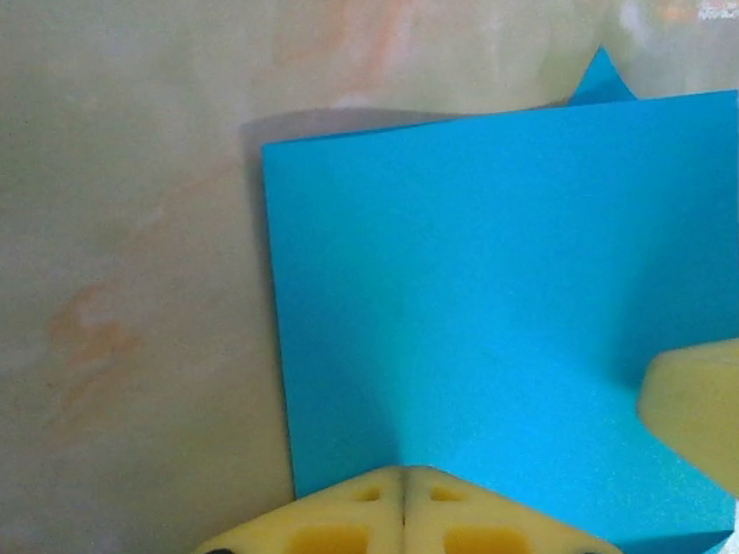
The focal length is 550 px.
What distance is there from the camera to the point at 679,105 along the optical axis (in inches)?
3.52

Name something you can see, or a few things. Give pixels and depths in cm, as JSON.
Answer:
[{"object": "paper", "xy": [510, 304], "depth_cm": 8.7}]

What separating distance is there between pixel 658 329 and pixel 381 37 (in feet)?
0.233

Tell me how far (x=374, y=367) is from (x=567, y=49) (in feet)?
0.209

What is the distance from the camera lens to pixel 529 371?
91 millimetres

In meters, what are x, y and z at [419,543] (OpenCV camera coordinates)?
(0.006, 0.032, 0.065)

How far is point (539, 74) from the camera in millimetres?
91

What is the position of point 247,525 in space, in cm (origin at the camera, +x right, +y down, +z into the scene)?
(-1.6, 3.2, 7.1)

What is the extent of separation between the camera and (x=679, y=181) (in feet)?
0.300

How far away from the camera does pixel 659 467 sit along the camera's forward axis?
105mm

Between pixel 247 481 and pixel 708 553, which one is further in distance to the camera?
pixel 708 553

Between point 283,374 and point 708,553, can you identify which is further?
point 708,553

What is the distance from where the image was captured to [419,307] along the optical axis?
8.0 cm

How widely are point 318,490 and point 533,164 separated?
0.192 feet

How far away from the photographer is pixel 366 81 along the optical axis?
7.0 cm

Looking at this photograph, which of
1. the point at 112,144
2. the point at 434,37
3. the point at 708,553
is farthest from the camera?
the point at 708,553

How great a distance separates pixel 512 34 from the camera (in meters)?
0.084
